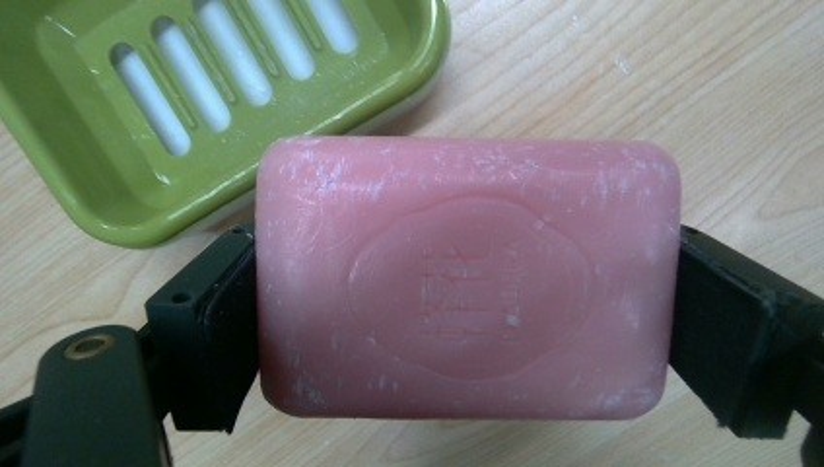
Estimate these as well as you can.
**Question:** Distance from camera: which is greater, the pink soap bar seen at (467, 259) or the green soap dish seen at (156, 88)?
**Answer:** the green soap dish

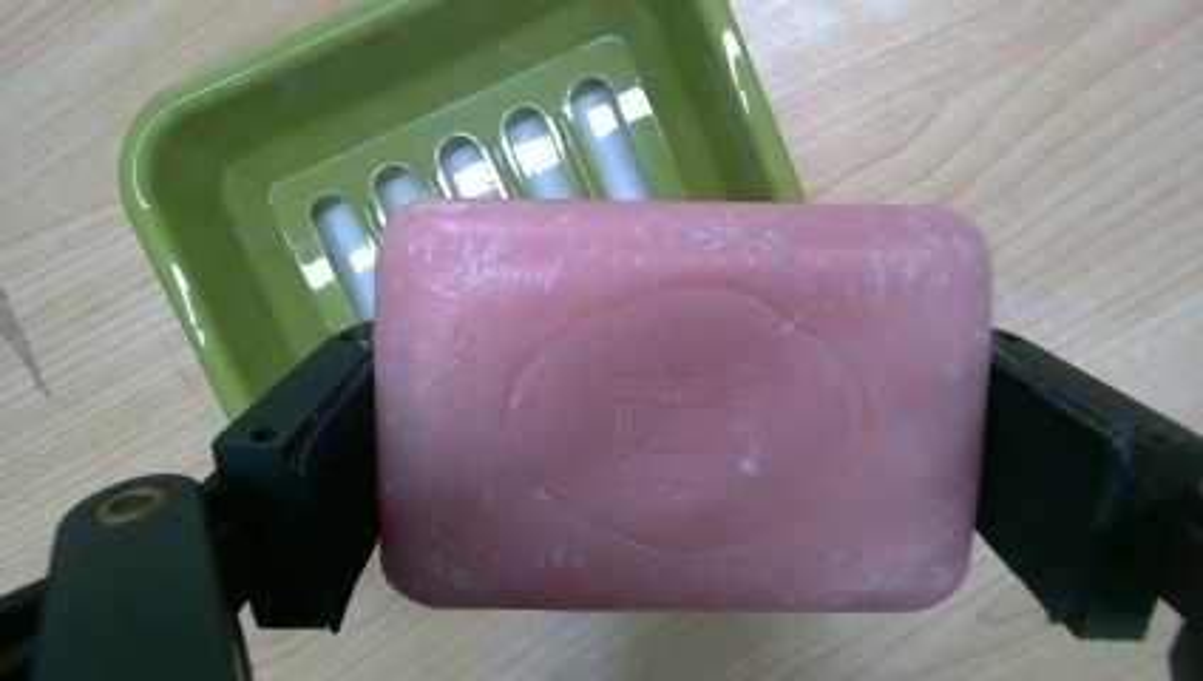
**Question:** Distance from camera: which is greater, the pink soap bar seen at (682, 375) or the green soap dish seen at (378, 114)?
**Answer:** the green soap dish

